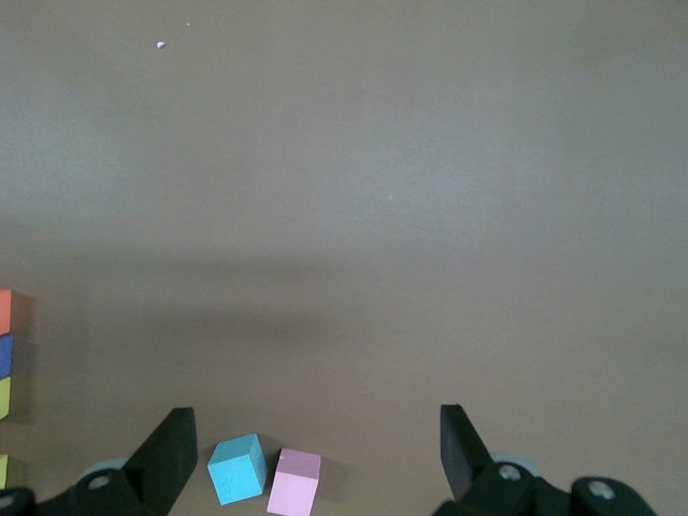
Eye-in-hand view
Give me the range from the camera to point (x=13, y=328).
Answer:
Approximately 592 mm
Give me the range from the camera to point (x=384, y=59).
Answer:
Approximately 555 mm
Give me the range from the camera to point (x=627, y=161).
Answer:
Approximately 571 mm
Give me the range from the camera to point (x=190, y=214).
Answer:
Approximately 576 mm
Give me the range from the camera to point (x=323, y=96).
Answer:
Approximately 560 mm
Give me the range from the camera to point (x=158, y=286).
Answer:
Approximately 587 mm
